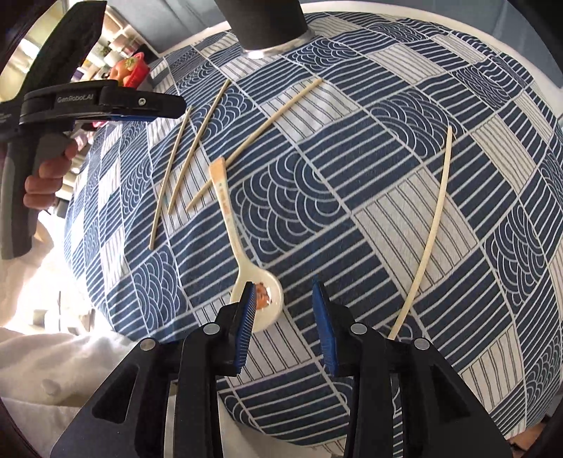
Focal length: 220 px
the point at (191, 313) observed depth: 0.166 m
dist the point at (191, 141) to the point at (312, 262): 0.190 m
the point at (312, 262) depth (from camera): 0.146 m
